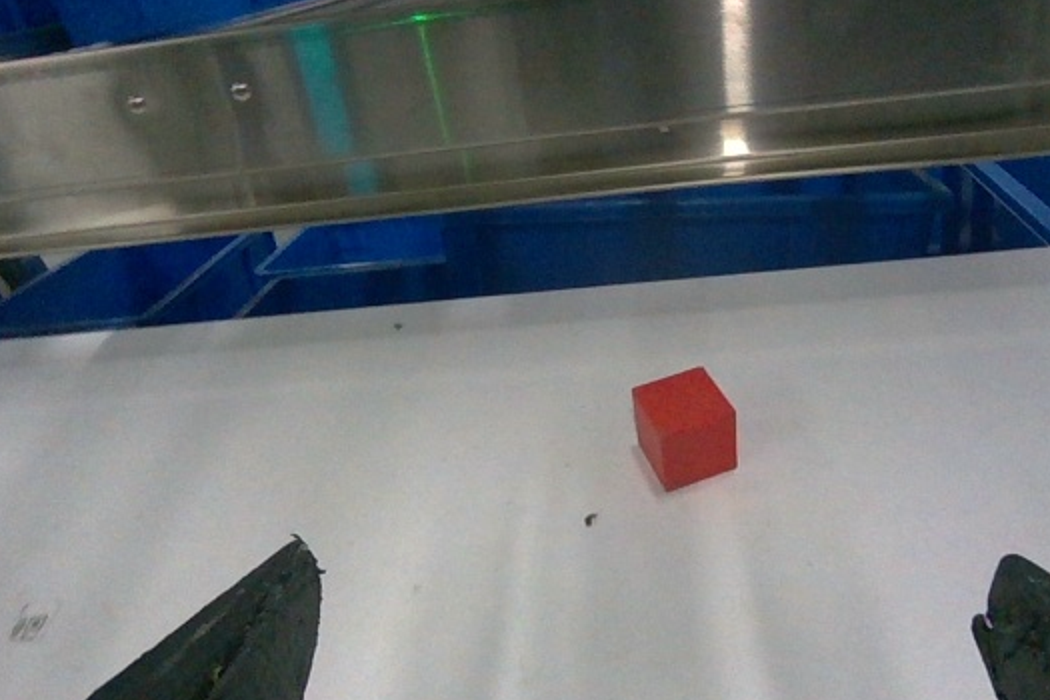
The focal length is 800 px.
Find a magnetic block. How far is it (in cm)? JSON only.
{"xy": [685, 417], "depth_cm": 34.0}
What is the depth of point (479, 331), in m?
0.47
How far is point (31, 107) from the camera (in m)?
0.40
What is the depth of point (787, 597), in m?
0.31
